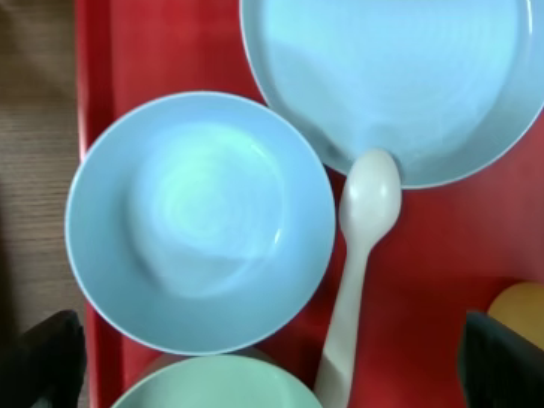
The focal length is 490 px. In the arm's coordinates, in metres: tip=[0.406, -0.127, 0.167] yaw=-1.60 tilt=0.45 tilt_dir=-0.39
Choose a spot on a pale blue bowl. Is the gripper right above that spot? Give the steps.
Pale blue bowl: at (201, 209)
Where the gripper would land: (220, 215)
Error right in the image ≈ -0.010 m
Error up in the image ≈ 0.003 m
Image right, in the arm's axes = (cos(yaw), sin(yaw)) = (cos(-1.60), sin(-1.60)) = (-0.029, -1.000)
Image up, in the arm's axes = (-sin(yaw), cos(yaw)) = (1.000, -0.029)
Move = error right × image right + error up × image up = -0.010 × (-0.029, -1.000) + 0.003 × (1.000, -0.029) = (0.003, 0.010) m
Target = tip + move = (0.406, -0.127) + (0.003, 0.010) = (0.409, -0.117) m
Distance to move = √(0.003² + 0.010²) = 0.010 m
Lined up (within 0.02 m)? 0.010 < 0.02, so yes
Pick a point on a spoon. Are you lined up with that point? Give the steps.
Spoon: at (369, 209)
Where the gripper would land: (220, 215)
Error right in the image ≈ 0.075 m
Error up in the image ≈ 0.005 m
Image right, in the arm's axes = (cos(yaw), sin(yaw)) = (cos(-1.60), sin(-1.60)) = (-0.029, -1.000)
Image up, in the arm's axes = (-sin(yaw), cos(yaw)) = (1.000, -0.029)
Move = error right × image right + error up × image up = 0.075 × (-0.029, -1.000) + 0.005 × (1.000, -0.029) = (0.003, -0.075) m
Target = tip + move = (0.406, -0.127) + (0.003, -0.075) = (0.409, -0.202) m
Distance to move = √(0.003² + (-0.075)²) = 0.075 m
Lined up (within 0.02 m)? 0.075 ≥ 0.02, so no
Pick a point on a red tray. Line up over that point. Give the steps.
Red tray: at (492, 230)
Where the gripper would land: (220, 215)
Error right in the image ≈ 0.165 m
Error up in the image ≈ -0.012 m
Image right, in the arm's axes = (cos(yaw), sin(yaw)) = (cos(-1.60), sin(-1.60)) = (-0.029, -1.000)
Image up, in the arm's axes = (-sin(yaw), cos(yaw)) = (1.000, -0.029)
Move = error right × image right + error up × image up = 0.165 × (-0.029, -1.000) + (-0.012) × (1.000, -0.029) = (-0.017, -0.165) m
Target = tip + move = (0.406, -0.127) + (-0.017, -0.165) = (0.389, -0.292) m
Distance to move = √((-0.017)² + (-0.165)²) = 0.166 m
Already lined up (within 0.02 m)? 0.166 ≥ 0.02, so no
